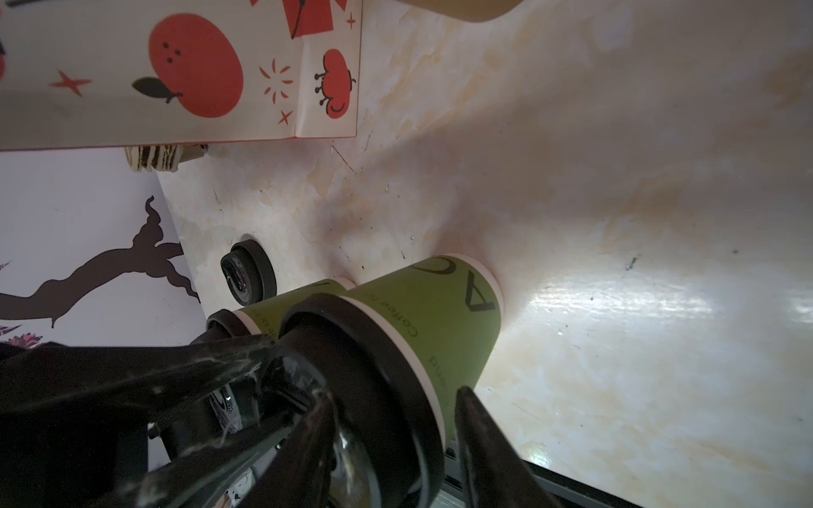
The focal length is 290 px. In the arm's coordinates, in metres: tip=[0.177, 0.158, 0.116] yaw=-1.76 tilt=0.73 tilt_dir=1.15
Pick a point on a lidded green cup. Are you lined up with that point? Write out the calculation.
Lidded green cup: pixel (440, 316)
Spot straight below the gripper: (391, 403)
Gap right in the image: about -0.005 m (as if seen from straight overhead; perspective puts the point's pixel right of the landing spot)
Gap up in the image: about 0.011 m
Image right, in the arm's axes = (cos(yaw), sin(yaw)) = (cos(-1.76), sin(-1.76)) = (-0.188, -0.982)
Image up, in the arm's axes = (-sin(yaw), cos(yaw)) = (0.982, -0.188)
Move = gap right * image right + gap up * image up = -0.005 * (-0.188, -0.982) + 0.011 * (0.982, -0.188) = (0.012, 0.003) m
Goal = tip + move = (0.177, 0.158) + (0.012, 0.003) = (0.189, 0.161) m
Length of the move = sqrt(0.012^2 + 0.003^2) = 0.012 m
Lined up (within 0.02 m)? 0.012 < 0.02, so yes
